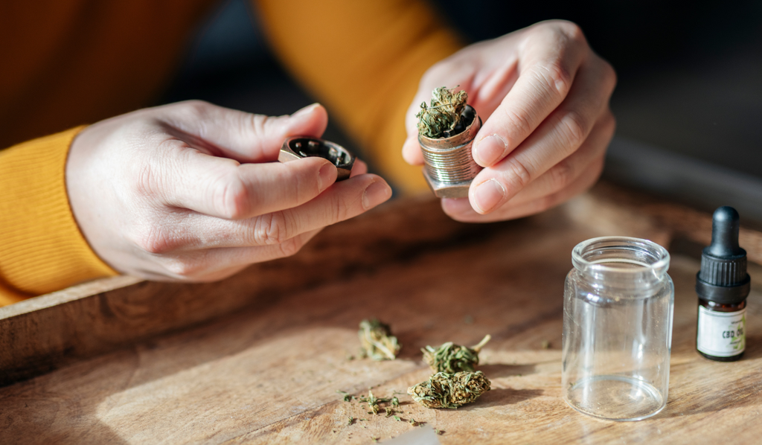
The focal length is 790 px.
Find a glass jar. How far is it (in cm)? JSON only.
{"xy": [618, 329], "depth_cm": 37.9}
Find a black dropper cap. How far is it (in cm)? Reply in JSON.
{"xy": [724, 262], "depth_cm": 35.6}
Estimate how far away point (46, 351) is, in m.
0.392
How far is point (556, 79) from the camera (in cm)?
37.6
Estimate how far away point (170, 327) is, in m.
0.428
